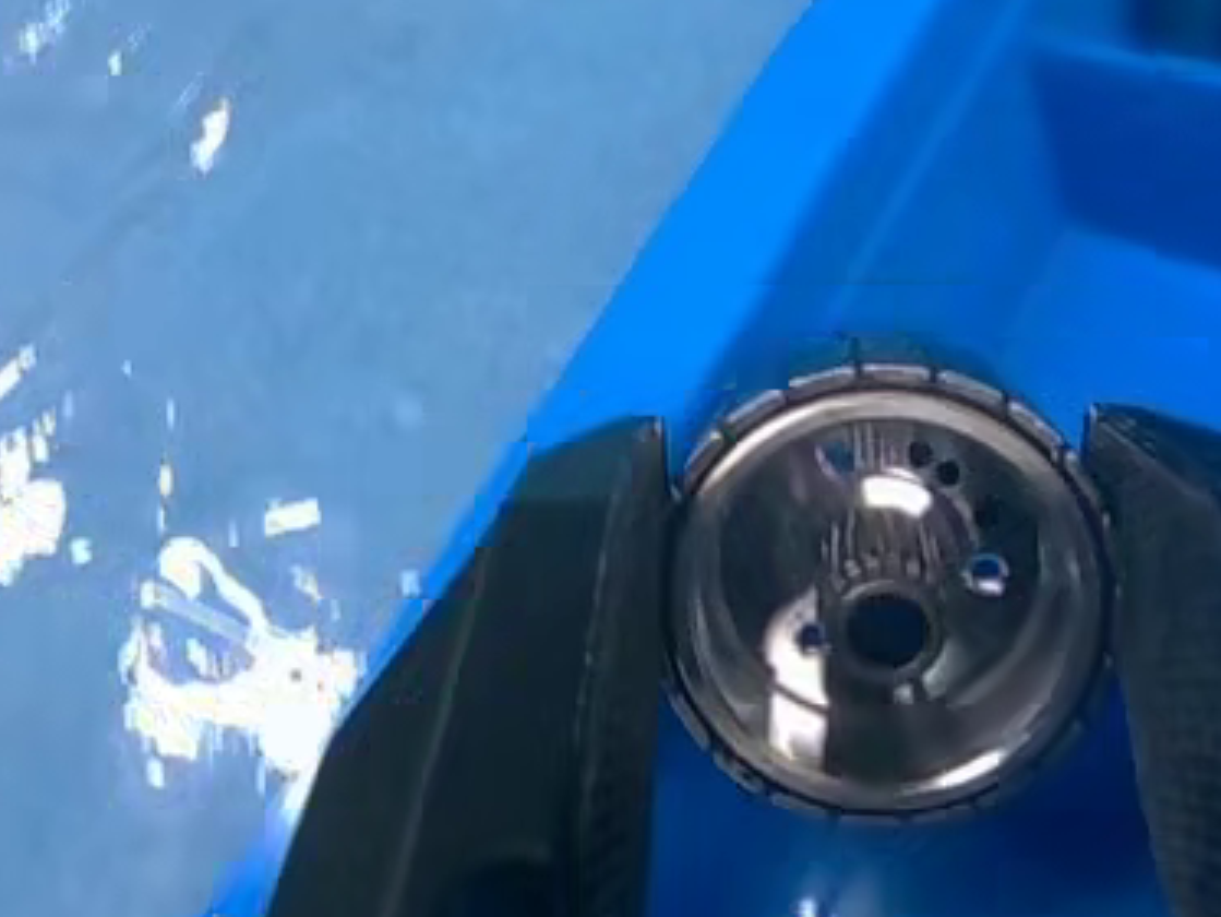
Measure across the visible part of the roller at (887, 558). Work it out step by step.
Real size ~ 3.3 cm
Edges: (887, 365), (887, 817)
Size in the image = 817 - 365 = 452 px
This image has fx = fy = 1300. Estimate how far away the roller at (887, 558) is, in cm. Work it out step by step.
Depth = focal length * real size / size in the image = 1300 * 3.3 / 452 = 9.5 cm
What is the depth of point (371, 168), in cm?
22.4
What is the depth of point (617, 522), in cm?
8.0
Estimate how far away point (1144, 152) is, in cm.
15.4
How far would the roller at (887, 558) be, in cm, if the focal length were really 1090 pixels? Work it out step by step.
Depth = focal length * real size / size in the image = 1090 * 3.3 / 452 = 8.0 cm
